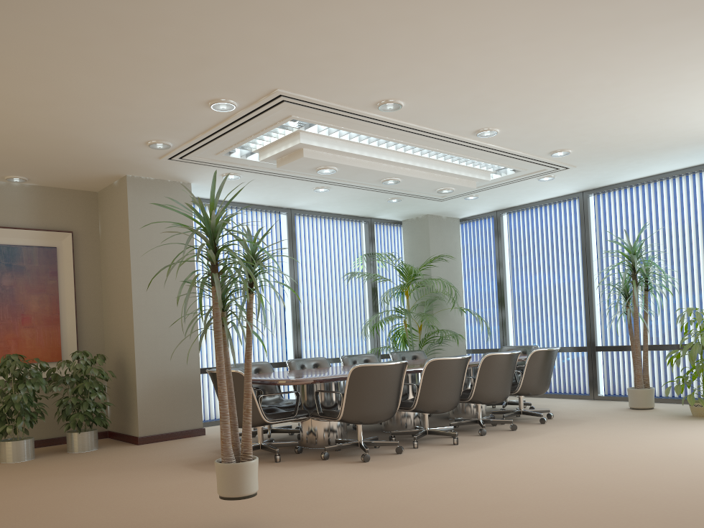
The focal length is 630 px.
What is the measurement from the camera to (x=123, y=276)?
7.29m

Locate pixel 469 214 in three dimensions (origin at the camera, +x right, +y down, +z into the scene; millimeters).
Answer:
(1962, -816, 10753)

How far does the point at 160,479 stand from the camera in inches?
197

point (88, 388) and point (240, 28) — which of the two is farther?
point (88, 388)

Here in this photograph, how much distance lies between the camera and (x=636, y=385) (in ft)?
25.8

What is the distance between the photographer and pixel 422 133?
632cm

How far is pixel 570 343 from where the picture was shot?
950cm

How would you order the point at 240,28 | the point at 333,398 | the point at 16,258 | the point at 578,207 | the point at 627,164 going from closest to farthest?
1. the point at 240,28
2. the point at 333,398
3. the point at 16,258
4. the point at 627,164
5. the point at 578,207

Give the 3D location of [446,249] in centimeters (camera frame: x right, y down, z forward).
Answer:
(159, -23, 1075)

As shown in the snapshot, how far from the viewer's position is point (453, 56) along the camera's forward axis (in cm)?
469

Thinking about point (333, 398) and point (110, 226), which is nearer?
point (333, 398)

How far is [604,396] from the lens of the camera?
8.95 metres

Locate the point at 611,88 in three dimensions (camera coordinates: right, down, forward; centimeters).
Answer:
(216, -145, 548)

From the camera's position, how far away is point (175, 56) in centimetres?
445

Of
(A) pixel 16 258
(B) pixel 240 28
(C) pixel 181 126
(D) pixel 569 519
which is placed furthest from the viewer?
(A) pixel 16 258

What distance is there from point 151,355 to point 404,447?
10.3 ft

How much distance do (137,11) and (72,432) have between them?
15.5 feet

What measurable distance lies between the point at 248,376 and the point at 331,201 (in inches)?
227

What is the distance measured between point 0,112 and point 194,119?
1.53 meters

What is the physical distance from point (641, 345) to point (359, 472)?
17.8ft

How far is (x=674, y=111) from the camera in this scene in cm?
614

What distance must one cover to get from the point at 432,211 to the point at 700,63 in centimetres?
549

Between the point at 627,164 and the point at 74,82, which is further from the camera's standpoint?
the point at 627,164
